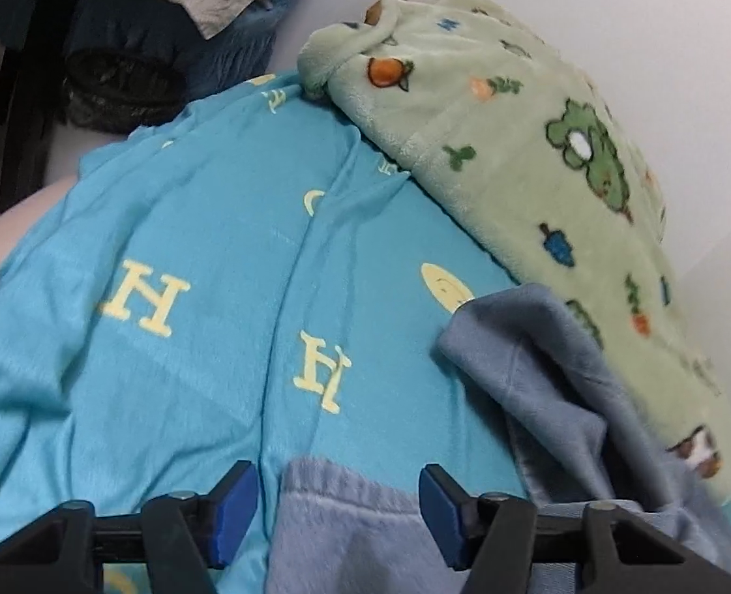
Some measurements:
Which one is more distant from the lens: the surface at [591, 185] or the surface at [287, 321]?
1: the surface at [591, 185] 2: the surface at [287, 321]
1: the surface at [591, 185]
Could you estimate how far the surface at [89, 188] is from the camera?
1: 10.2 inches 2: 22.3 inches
1: 10.2 inches
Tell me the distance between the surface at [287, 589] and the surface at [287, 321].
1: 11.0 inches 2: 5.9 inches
2: 5.9 inches
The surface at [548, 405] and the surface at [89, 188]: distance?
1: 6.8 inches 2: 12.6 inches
2: 12.6 inches
